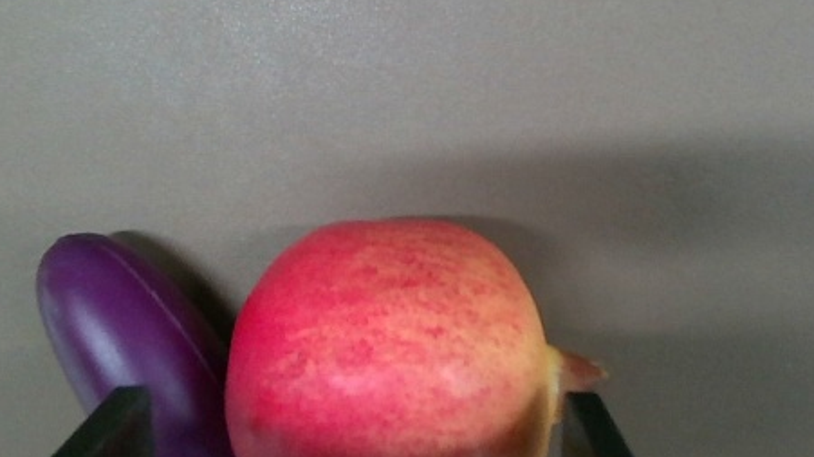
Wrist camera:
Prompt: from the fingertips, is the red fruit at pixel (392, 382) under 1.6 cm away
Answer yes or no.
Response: no

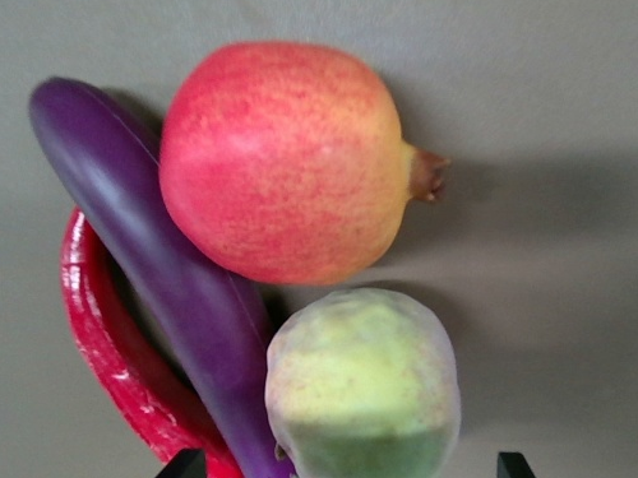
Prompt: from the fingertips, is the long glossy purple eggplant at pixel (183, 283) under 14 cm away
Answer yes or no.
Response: yes

